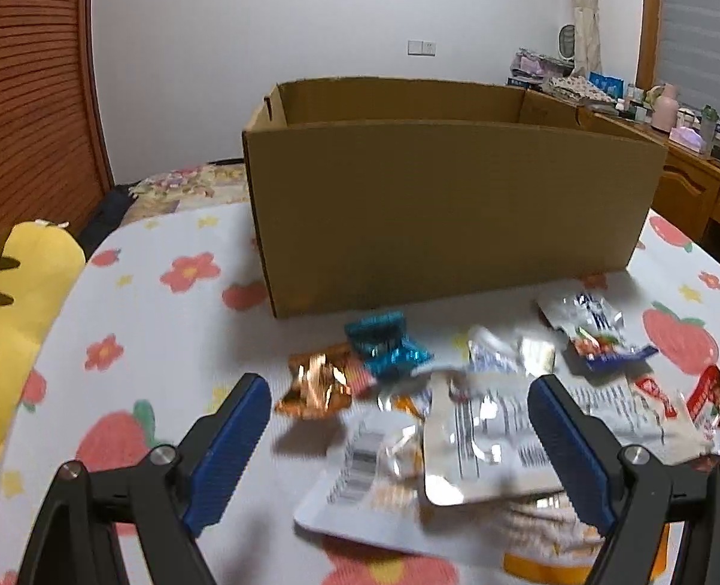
How much distance separates the camera from the box at (452,206)? Tell me briefly.
Answer:
Somewhere near 20.0 cm.
How much distance separates the camera from pixel (191,478)? Tell me briefly.
Answer:
Somewhere near 6.7 cm.
How much distance separates the camera from pixel (282,73)? Tell me briefly.
Answer:
Somewhere near 168.9 cm.
How much distance separates the camera from pixel (529,472)? Tell me briefly.
Answer:
Somewhere near 12.0 cm.
How much distance separates the camera from pixel (557,564)? Tell me briefly.
Answer:
Somewhere near 10.0 cm.
How much distance separates the camera from pixel (259,89)? Tell me briefly.
Answer:
Somewhere near 171.5 cm.
Compare pixel (542,7) with pixel (619,160): which one is closer to the camera? Tell me briefly.
Answer:
Pixel (619,160), by the look of it.
Q: distance between the box at (452,206) and pixel (191,478)? Tell me briefly.
Answer:
Approximately 18.3 cm.
